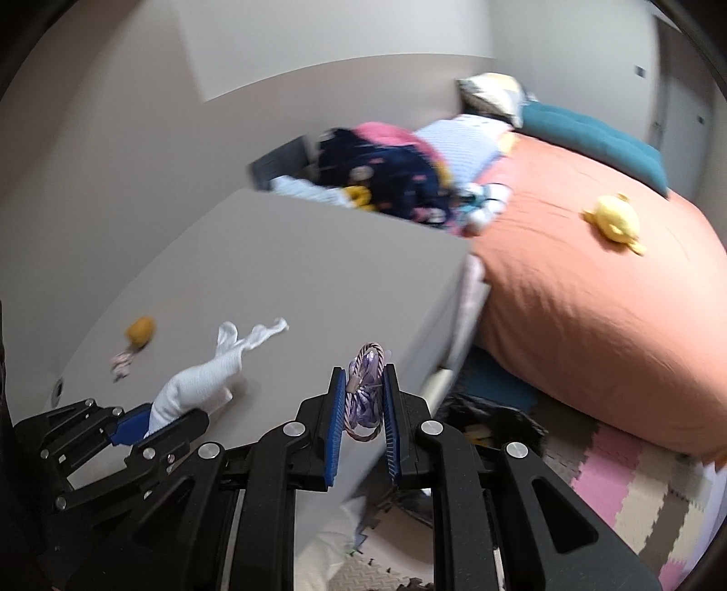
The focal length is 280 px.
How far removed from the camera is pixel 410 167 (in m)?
0.502

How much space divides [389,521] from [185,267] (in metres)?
0.879

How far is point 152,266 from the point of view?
0.412 meters

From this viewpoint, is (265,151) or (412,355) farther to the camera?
(265,151)

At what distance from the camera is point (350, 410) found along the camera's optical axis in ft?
0.374

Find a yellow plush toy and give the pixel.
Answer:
(614,223)

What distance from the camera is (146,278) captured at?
0.391 metres

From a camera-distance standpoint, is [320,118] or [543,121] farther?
[543,121]

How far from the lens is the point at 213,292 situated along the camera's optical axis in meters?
0.330

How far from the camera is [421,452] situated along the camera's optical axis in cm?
7.1

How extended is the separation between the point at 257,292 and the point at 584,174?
4.838 feet

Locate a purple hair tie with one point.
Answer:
(364, 391)

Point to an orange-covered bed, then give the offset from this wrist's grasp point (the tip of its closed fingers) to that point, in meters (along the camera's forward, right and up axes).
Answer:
(591, 296), offset (0.423, 0.594, 0.062)

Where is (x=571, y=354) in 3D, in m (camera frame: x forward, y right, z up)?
(0.612, 0.577, -0.134)

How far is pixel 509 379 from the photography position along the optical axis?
903 millimetres

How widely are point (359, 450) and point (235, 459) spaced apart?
0.194 meters

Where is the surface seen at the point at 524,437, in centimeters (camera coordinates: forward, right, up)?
(62.4, 44.7, -36.6)

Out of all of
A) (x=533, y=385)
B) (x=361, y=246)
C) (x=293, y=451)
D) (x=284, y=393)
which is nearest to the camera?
(x=293, y=451)

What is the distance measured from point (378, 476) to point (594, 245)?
1.018m

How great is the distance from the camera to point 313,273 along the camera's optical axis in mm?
317
